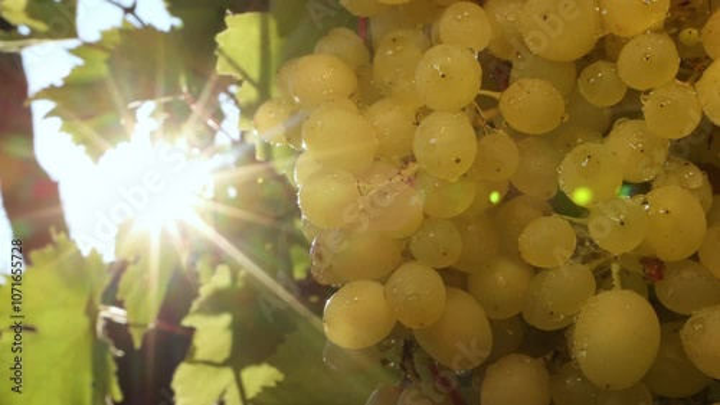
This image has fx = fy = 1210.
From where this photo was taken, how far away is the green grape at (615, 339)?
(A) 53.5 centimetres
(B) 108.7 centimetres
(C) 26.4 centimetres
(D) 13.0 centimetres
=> (C) 26.4 centimetres
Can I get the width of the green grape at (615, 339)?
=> 1.9 centimetres.
